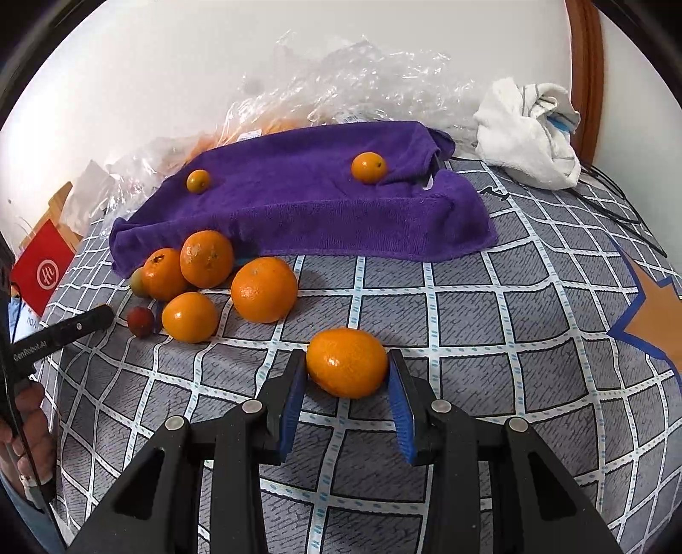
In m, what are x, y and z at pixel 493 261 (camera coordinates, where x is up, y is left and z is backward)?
(0.019, -0.099, -0.157)

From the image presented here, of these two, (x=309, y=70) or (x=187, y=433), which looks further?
(x=309, y=70)

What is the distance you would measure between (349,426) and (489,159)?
279mm

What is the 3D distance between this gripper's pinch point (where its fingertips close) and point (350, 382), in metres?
0.029

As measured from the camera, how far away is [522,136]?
183mm

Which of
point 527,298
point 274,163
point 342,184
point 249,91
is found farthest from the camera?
point 249,91

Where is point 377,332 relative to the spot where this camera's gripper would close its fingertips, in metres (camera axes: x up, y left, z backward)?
(0.014, -0.015, -0.005)

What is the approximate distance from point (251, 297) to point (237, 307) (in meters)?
0.014

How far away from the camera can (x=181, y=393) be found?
122mm

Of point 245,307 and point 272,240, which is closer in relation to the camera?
point 245,307

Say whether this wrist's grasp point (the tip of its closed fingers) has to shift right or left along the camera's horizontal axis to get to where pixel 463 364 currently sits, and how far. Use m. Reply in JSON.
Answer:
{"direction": "right", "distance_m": 0.056}

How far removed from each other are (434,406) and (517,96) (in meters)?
0.332

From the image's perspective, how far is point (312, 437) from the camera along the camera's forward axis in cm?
10.3

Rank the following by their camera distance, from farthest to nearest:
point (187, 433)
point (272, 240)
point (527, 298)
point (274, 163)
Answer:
point (274, 163) → point (272, 240) → point (527, 298) → point (187, 433)

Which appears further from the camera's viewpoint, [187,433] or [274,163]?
[274,163]

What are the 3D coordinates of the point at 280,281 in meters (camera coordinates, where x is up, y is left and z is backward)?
(0.005, 0.036, -0.139)

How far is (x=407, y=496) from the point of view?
78 millimetres

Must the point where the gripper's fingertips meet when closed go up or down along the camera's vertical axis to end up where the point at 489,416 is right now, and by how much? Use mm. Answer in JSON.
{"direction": "down", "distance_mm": 20}

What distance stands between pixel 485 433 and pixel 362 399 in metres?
0.061

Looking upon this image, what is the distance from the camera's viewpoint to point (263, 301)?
0.442 ft

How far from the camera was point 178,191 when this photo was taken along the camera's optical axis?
0.921ft

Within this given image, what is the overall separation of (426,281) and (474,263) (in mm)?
38

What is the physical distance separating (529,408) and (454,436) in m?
0.064

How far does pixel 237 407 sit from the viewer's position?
74 millimetres

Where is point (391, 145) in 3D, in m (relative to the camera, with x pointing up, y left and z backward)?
(0.171, -0.053, -0.274)

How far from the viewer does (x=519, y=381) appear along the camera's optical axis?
0.102 metres

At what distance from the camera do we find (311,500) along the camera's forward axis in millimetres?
81
